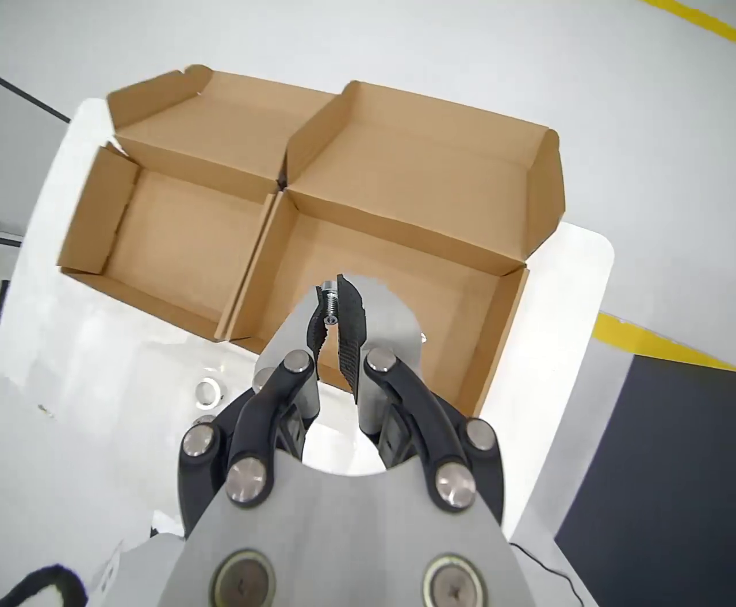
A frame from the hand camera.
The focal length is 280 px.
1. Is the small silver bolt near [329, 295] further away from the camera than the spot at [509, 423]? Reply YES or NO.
NO
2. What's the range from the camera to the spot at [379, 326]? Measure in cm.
9.8
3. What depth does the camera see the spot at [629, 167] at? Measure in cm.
64.4
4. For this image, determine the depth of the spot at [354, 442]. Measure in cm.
39.0
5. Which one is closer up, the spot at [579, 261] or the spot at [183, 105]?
spot at [579, 261]
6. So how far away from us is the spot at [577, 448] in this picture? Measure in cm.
73.5
